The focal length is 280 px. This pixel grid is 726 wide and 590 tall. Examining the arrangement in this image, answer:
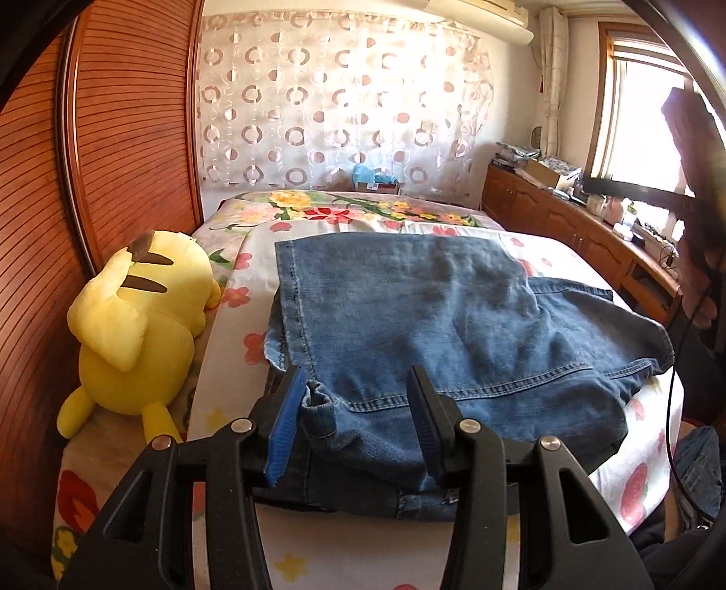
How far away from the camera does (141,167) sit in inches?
22.92

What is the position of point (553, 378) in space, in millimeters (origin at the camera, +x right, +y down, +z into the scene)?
(163, 60, 186)

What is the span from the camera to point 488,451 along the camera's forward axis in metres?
0.062

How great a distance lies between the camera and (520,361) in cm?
20.6

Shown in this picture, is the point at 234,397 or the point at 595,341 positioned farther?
the point at 595,341

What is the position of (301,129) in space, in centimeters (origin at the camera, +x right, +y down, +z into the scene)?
(-37.8, -123.7, 166.4)

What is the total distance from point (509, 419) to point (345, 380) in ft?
0.389

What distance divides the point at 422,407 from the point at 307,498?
90 millimetres

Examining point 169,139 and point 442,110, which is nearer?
point 169,139

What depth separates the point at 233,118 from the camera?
151.5 cm

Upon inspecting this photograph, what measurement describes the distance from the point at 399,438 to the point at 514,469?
8.8 centimetres

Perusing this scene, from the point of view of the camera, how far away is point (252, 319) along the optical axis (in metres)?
0.253

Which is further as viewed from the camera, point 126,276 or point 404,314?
point 126,276

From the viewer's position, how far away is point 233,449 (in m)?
0.064

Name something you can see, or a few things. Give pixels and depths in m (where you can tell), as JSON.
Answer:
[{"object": "bed", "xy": [453, 213], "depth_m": 1.403}, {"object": "thin black cable", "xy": [669, 433]}, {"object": "plush", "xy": [135, 327], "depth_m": 0.317}]

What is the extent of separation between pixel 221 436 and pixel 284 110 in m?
2.083

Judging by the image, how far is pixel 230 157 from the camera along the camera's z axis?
5.551 feet

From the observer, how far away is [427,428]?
0.081 meters
